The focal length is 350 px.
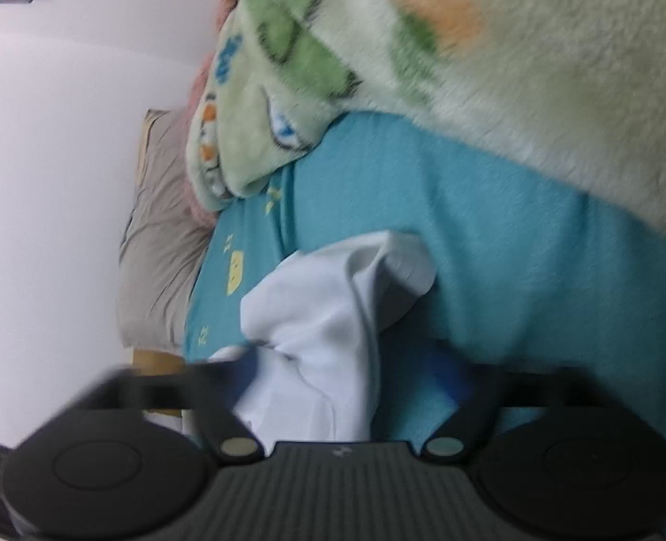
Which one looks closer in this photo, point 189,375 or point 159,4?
point 189,375

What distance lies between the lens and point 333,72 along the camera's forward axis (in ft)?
0.586

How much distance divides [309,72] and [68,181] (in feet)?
3.444

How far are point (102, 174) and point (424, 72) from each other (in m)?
1.102

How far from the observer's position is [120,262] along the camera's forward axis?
847mm

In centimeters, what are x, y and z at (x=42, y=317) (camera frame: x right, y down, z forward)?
(-96.0, 16.6, 85.8)

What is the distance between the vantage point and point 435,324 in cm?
14.6

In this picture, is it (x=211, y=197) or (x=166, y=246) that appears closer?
(x=211, y=197)

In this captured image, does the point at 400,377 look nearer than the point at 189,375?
No

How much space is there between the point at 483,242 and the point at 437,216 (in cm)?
3.2

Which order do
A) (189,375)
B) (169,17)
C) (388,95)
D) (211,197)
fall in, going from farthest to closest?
(169,17) → (211,197) → (388,95) → (189,375)

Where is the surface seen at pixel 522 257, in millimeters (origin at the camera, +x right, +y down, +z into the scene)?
(68, -4, 113)

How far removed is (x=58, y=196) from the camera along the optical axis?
0.834 m

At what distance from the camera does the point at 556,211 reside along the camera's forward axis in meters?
0.101

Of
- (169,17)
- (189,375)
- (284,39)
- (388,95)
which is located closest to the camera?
(189,375)

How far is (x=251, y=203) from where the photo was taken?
519 mm

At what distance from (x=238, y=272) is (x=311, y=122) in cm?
28.7

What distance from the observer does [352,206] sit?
23.5cm

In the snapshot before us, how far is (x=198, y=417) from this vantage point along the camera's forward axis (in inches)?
2.59

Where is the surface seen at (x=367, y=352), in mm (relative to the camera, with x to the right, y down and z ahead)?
(13, 30, 128)

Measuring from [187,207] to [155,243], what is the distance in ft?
0.400

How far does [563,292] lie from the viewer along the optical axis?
0.314 feet

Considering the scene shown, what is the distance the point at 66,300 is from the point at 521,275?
1213 mm
